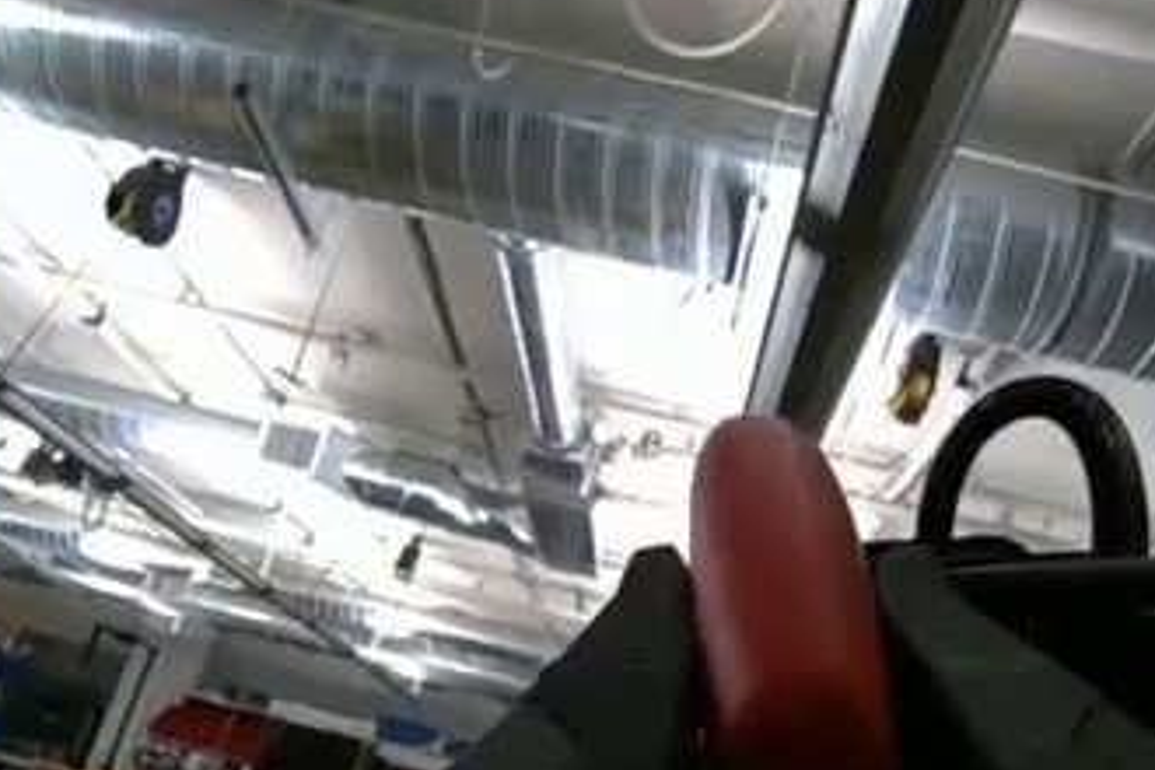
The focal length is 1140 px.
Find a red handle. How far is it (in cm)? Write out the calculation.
Location: (785, 593)
Edges: (712, 679), (882, 662)
Span in pixels = √((882 - 712)² + (679 - 662)²) = 171 px
Actual span ≈ 1.3 cm
Distance from the camera = focal length × actual span / span in pixels = 1140 × 1.3 / 171 = 8.7 cm
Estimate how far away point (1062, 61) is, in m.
2.395
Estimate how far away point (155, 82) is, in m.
2.630
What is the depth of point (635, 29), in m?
2.547
